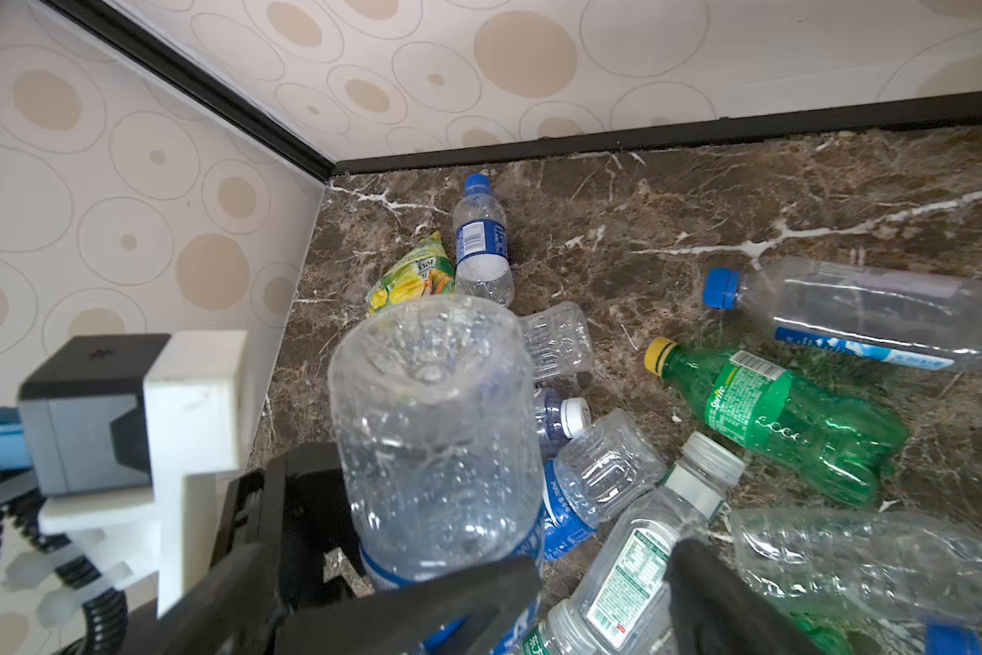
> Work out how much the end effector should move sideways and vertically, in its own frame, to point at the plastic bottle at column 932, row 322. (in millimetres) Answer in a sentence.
The sideways and vertical offset from the gripper's axis to the plastic bottle at column 932, row 322 is 287 millimetres to the right and 41 millimetres down.
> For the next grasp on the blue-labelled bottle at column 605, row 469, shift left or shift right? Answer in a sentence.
To line up with the blue-labelled bottle at column 605, row 469, the gripper must shift right.
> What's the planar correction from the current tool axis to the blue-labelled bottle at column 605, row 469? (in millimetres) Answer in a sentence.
In the gripper frame, pointing the fingers straight at the blue-labelled bottle at column 605, row 469 calls for a shift of 107 millimetres to the right and 167 millimetres down.
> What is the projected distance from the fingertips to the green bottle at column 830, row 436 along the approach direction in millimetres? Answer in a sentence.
The forward distance from the fingertips along the gripper's axis to the green bottle at column 830, row 436 is 147 millimetres.
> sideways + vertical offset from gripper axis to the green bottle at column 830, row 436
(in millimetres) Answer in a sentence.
To center the green bottle at column 830, row 436 on the tool axis, the gripper moves 223 millimetres to the right and 98 millimetres down.
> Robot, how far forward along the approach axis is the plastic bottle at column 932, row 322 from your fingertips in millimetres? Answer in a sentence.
Along the gripper's pointing direction, the plastic bottle at column 932, row 322 lies ahead of the fingertips by 177 millimetres.
